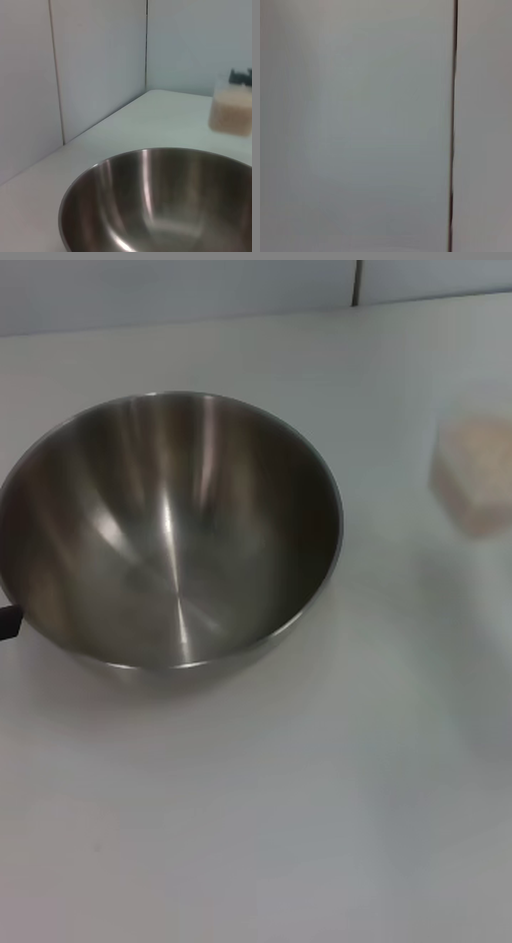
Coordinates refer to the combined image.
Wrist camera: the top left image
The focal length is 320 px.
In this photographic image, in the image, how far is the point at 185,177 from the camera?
0.41 m

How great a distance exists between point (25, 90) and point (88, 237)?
25.6cm

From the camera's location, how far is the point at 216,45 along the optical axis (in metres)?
0.81

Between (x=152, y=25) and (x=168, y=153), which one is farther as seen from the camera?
(x=152, y=25)

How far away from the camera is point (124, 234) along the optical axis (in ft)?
1.23

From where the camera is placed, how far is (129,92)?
83.0 centimetres

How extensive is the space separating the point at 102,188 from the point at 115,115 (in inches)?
14.91

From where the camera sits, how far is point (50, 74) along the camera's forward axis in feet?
1.75

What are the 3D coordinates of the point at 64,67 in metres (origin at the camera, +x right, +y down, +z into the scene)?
(-0.107, -0.103, 0.566)

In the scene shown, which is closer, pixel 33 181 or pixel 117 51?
pixel 33 181

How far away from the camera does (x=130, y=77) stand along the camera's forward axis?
0.82 m

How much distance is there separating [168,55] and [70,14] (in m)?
0.38

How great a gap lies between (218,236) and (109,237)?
12.6 centimetres

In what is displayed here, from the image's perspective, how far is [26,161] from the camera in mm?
523

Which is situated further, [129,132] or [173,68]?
[173,68]

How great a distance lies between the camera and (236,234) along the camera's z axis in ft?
1.18

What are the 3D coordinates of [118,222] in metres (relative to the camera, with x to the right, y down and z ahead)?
(-0.009, 0.114, 0.379)
